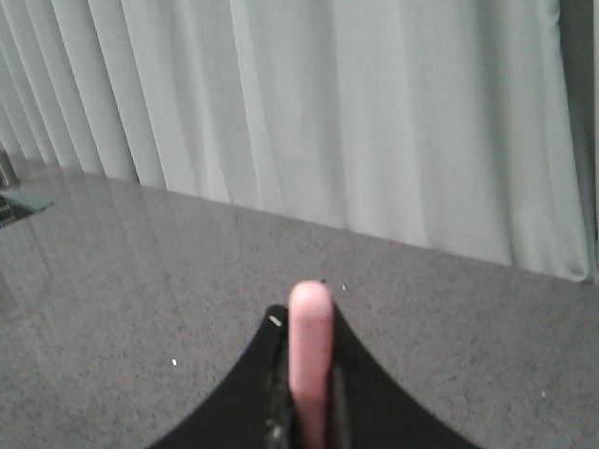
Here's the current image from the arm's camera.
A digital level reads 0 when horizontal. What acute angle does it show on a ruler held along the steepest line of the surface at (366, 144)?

90°

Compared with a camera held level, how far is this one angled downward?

27°

